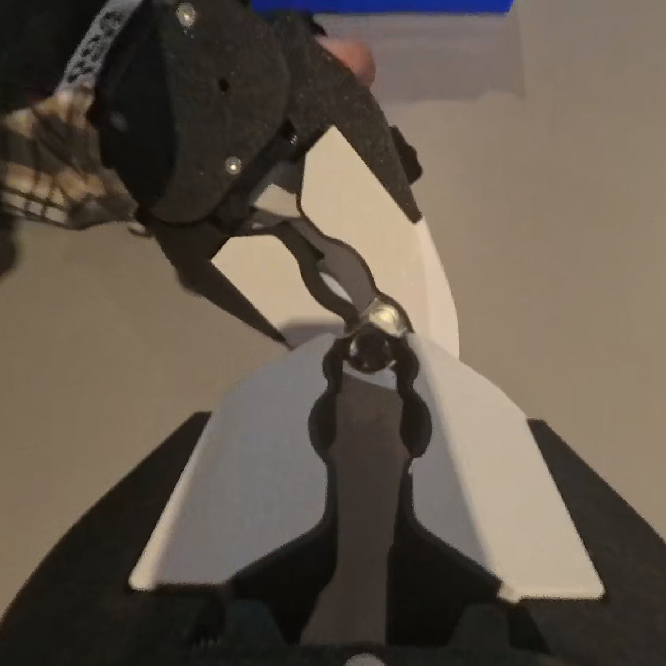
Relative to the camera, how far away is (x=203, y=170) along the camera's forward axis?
16.3 cm

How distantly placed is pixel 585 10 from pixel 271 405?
1.461 feet

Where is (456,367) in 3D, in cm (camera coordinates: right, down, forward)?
(3.1, 0.9, 10.9)

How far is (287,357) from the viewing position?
4.52 inches

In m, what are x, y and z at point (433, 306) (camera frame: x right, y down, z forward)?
(0.038, -0.008, 0.162)

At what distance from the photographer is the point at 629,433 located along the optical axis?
250mm

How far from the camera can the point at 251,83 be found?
15.0cm

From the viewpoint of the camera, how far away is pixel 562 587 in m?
0.057

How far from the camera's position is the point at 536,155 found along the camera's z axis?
326 mm

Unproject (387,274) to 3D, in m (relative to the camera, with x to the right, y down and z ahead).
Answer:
(0.021, -0.019, 0.161)

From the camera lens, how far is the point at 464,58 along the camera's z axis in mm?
363

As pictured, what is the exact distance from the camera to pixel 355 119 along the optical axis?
0.490 ft

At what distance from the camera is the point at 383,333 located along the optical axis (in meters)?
0.137
